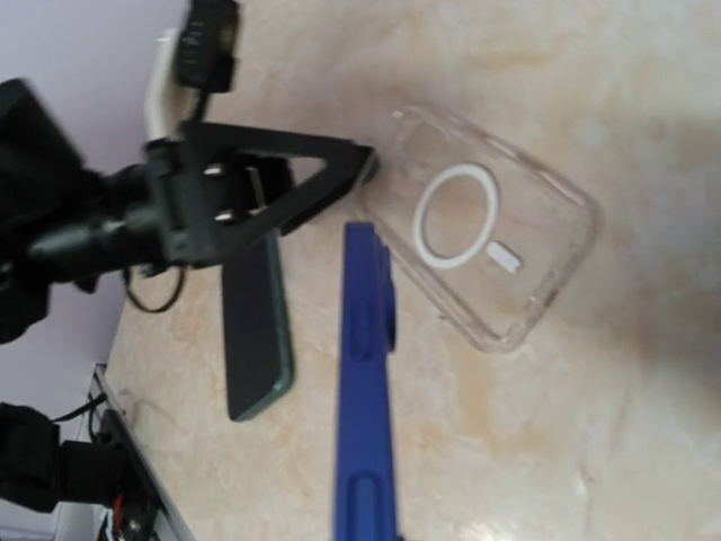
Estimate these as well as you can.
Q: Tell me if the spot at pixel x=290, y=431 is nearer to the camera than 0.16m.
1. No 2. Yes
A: 1. No
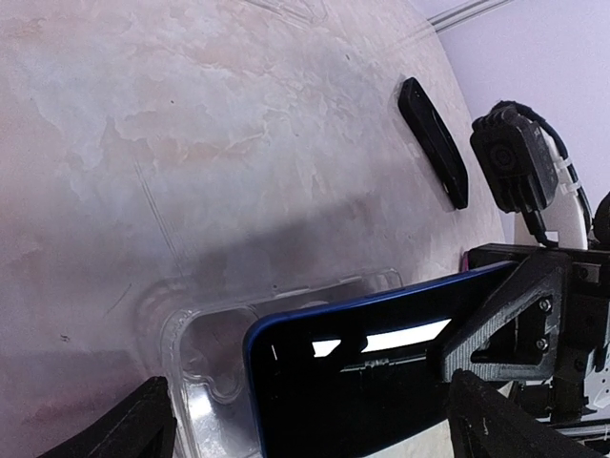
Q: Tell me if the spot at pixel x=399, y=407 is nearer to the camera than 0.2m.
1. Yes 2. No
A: 1. Yes
